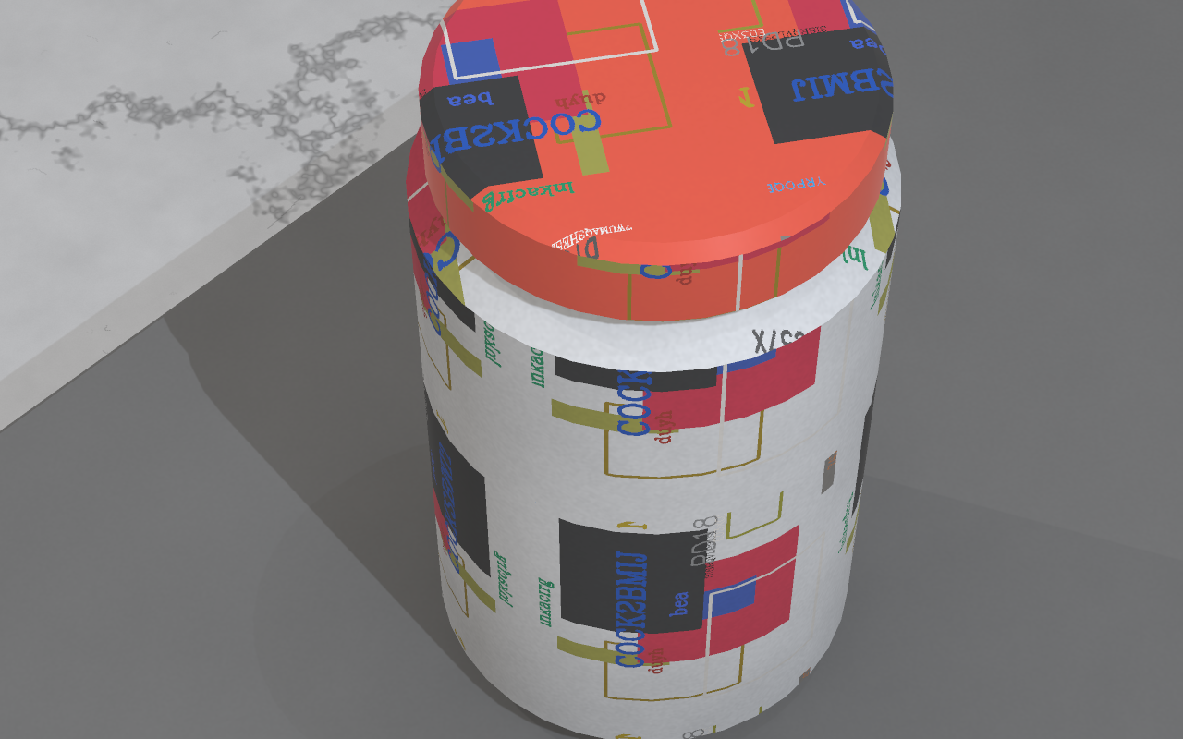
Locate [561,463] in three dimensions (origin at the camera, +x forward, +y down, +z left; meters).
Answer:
(0.349, 0.013, 0.004)

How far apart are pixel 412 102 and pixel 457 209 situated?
1.27 meters

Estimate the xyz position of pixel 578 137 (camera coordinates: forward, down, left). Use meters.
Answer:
(0.327, -0.030, 0.002)

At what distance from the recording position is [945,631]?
0.42 metres

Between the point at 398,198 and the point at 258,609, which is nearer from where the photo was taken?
the point at 258,609

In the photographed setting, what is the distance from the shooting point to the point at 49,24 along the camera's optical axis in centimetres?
163.2

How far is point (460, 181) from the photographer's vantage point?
324 millimetres

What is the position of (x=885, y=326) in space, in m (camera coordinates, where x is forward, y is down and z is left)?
(0.464, -0.008, -0.054)

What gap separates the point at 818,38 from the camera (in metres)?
0.34

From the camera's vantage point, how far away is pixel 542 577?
0.37m

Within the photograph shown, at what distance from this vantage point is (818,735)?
0.41 m

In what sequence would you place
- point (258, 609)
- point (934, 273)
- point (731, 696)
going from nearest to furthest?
point (731, 696)
point (258, 609)
point (934, 273)

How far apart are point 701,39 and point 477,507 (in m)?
0.08

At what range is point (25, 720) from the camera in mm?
413

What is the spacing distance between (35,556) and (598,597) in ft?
0.37

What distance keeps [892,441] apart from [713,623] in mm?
81

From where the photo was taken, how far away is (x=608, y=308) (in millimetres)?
324

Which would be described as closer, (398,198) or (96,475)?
(96,475)

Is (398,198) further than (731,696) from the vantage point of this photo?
Yes

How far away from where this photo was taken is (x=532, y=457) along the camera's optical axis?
1.151ft

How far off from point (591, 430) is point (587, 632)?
0.166ft

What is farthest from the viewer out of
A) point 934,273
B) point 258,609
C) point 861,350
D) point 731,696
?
point 934,273
